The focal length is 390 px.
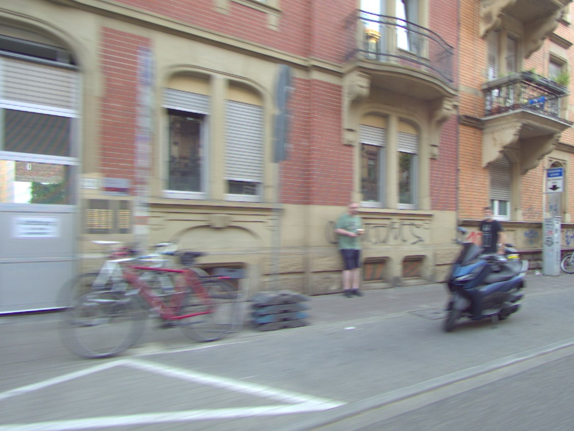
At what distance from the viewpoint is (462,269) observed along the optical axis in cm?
516

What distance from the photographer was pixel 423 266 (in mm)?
9244

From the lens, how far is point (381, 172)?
29.3 feet

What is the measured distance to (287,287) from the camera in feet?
24.2

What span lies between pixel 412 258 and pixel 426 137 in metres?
2.86

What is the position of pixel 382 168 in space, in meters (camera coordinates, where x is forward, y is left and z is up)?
(8.94, -2.21, 1.04)

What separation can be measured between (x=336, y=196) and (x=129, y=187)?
392cm

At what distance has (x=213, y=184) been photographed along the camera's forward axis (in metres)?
6.90

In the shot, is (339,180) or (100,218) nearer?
(100,218)

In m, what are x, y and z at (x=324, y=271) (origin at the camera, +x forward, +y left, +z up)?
(7.68, -0.75, -1.07)

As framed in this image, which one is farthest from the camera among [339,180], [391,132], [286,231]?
[391,132]

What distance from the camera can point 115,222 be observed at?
19.9ft

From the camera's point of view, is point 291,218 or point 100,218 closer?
point 100,218

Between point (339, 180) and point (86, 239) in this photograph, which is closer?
point (86, 239)

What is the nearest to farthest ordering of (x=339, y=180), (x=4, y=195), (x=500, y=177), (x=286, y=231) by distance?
1. (x=4, y=195)
2. (x=286, y=231)
3. (x=339, y=180)
4. (x=500, y=177)

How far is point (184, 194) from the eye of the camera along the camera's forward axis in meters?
6.82

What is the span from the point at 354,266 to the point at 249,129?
134 inches

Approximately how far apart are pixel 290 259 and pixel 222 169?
6.76 ft

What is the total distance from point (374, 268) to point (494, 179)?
17.6 ft

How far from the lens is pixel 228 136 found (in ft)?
23.6

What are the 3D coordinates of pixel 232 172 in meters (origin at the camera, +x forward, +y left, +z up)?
(7.19, 0.98, 0.74)

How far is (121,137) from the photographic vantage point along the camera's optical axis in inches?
242

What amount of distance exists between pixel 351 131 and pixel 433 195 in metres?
2.89
